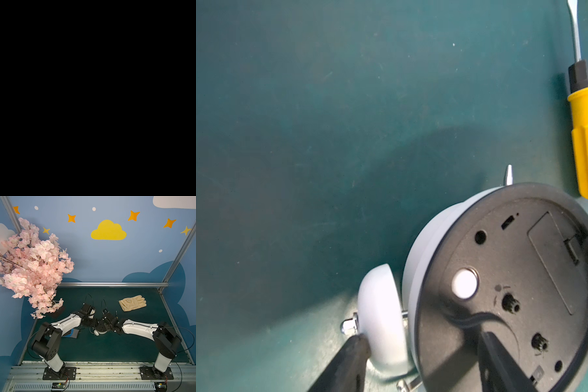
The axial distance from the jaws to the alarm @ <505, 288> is 1.6 cm.
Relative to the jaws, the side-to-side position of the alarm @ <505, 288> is 3.9 cm right.
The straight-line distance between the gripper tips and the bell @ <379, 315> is 2.1 cm.
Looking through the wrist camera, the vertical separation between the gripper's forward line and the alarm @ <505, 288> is 0.9 cm up.
